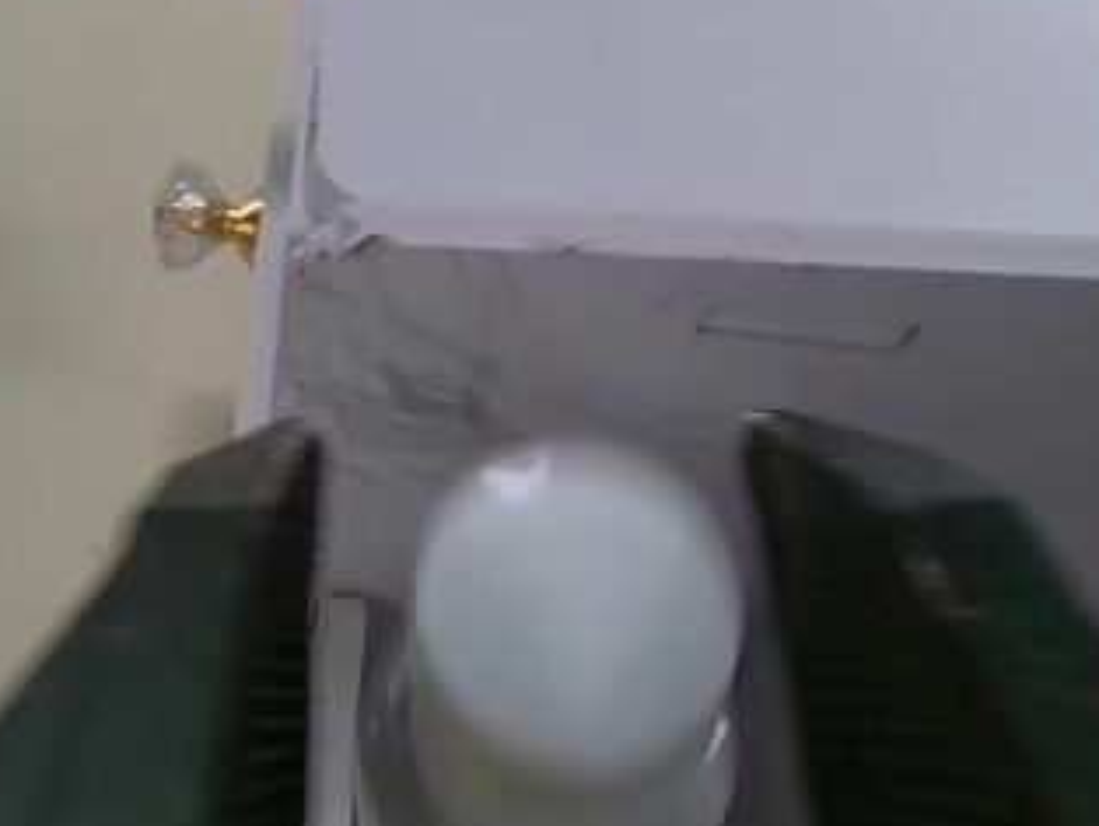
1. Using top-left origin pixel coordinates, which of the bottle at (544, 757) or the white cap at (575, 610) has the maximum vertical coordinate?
The bottle
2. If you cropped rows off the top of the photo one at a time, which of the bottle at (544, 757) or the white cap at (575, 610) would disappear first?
The white cap
